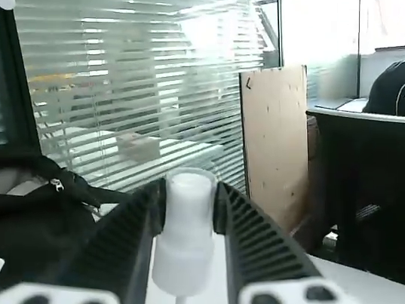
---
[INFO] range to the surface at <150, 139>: 93.5 cm
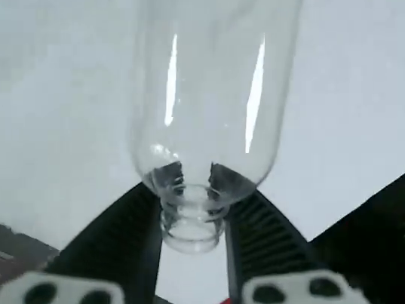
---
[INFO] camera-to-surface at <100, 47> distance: 24.2 cm
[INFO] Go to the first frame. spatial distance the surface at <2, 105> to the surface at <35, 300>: 67.3 cm
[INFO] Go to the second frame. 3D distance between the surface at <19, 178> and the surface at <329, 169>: 30.5 cm
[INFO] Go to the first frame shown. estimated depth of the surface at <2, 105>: 64.3 cm
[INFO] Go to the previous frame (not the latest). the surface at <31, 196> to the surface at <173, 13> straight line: 63.1 cm
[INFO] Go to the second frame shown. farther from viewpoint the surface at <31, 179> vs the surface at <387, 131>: the surface at <387, 131>
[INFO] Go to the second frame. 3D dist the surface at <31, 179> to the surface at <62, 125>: 4.9 cm
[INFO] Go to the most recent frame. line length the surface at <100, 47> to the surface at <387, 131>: 32.3 cm
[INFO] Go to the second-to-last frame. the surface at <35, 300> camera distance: 7.4 cm
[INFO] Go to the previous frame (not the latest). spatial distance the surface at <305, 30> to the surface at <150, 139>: 94.0 cm
